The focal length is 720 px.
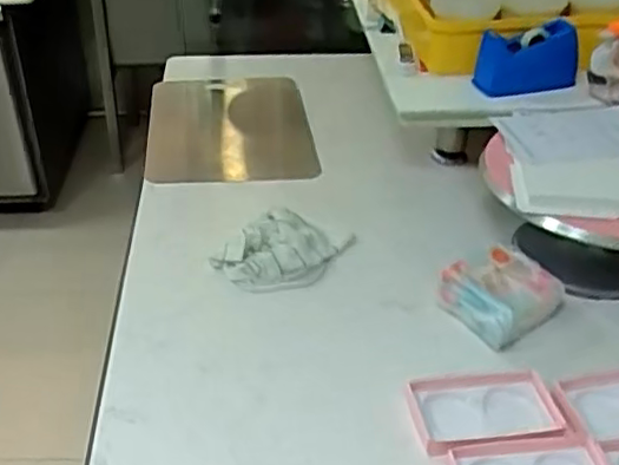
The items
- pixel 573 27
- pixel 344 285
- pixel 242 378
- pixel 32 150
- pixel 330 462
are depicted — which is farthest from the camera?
pixel 32 150

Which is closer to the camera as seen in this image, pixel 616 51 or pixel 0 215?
pixel 616 51

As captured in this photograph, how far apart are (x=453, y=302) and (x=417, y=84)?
0.412m

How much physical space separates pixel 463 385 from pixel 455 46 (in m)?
0.539

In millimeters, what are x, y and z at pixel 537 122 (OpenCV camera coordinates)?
(315, -156, 1068)

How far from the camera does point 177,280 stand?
3.178ft

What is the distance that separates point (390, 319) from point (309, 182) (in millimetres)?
350

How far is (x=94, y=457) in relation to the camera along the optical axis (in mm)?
734

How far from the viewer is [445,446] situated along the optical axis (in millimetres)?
773

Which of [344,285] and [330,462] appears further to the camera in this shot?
[344,285]

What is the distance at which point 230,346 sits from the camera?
91.1 cm

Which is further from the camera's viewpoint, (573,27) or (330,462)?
(573,27)

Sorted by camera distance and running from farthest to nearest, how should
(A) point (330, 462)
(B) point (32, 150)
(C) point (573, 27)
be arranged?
(B) point (32, 150), (C) point (573, 27), (A) point (330, 462)

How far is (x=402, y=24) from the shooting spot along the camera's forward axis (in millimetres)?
1387

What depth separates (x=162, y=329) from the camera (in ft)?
2.970

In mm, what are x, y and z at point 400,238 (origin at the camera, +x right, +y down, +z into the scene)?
(129, 9, 1090)

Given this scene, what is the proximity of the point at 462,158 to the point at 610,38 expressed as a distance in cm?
32.3

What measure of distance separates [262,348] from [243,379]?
0.060 m

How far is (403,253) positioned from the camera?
3.499 feet

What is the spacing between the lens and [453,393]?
833 mm

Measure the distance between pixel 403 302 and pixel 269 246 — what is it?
7.65 inches

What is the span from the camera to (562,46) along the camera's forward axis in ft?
3.655

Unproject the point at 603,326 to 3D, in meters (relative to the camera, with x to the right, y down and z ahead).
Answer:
(0.362, 0.116, 0.975)
